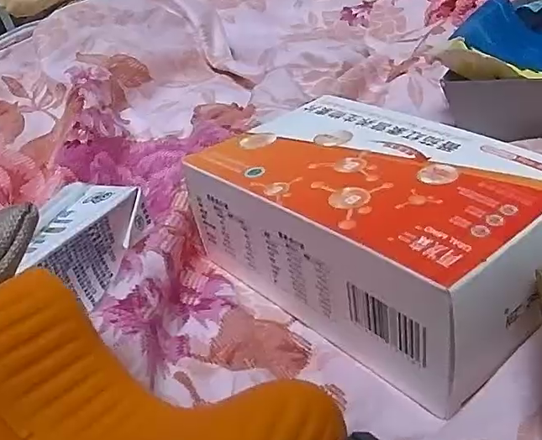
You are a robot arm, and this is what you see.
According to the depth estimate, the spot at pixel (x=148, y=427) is 11.7 centimetres from the camera.
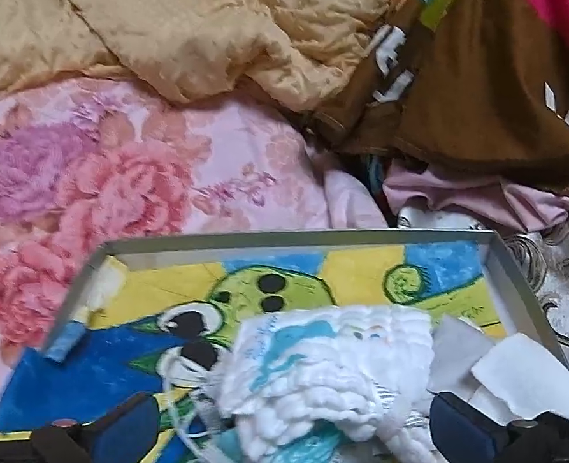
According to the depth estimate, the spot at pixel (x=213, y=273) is 40.6 centimetres from the camera.
